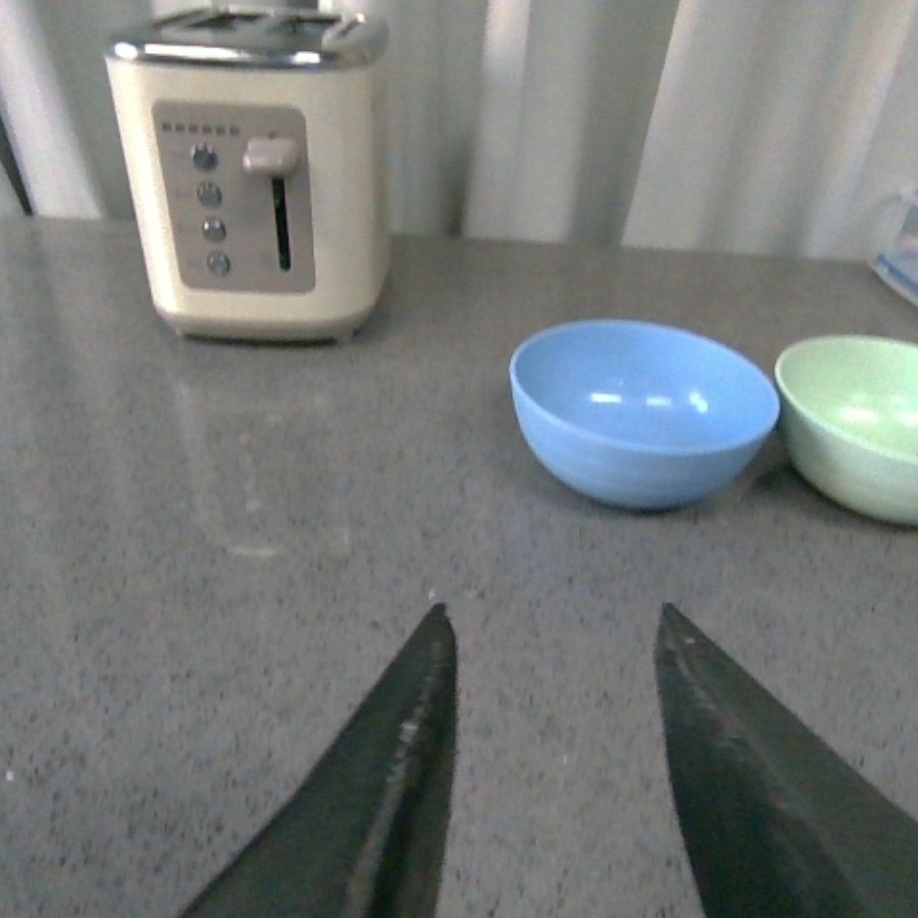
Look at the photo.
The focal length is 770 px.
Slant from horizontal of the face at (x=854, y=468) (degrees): 71
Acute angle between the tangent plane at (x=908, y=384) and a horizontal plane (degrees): 62
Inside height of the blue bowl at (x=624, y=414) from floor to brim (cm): 4.4
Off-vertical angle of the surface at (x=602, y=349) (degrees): 17
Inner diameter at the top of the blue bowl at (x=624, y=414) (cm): 12.8
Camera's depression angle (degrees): 34
